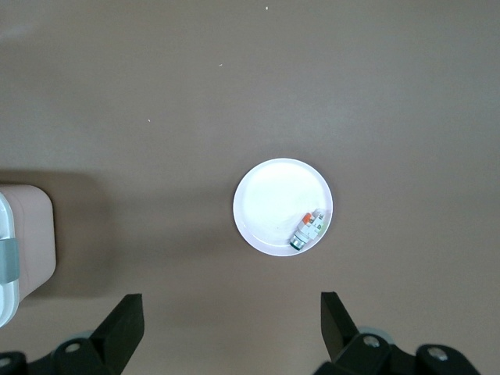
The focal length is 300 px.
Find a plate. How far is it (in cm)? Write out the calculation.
Pixel: (283, 189)
Edges: (233, 207), (333, 207)
Size in the image = 333 - 233 = 100 px
Actual size: about 18.7 cm
Distance from the camera = focal length * actual size / size in the image = 300 * 18.7 / 100 = 56.1 cm
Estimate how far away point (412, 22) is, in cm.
53.5
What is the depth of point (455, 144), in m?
0.56
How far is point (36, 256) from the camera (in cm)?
52.2
